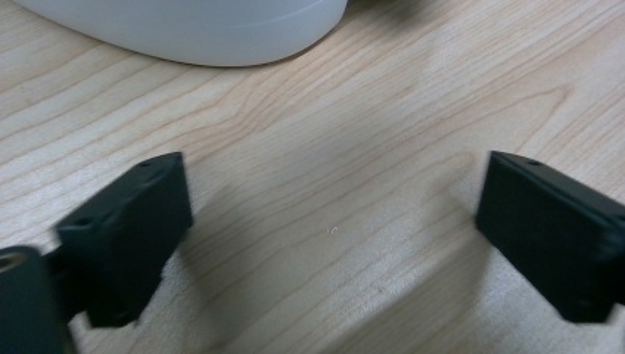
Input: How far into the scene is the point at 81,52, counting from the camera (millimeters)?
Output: Approx. 123 mm
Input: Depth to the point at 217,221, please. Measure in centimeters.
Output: Approx. 9.8 cm
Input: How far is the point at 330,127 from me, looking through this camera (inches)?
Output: Approx. 4.4 in
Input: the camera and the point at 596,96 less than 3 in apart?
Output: No
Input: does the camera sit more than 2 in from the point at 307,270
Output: Yes
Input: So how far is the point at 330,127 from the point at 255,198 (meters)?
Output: Approx. 0.036 m
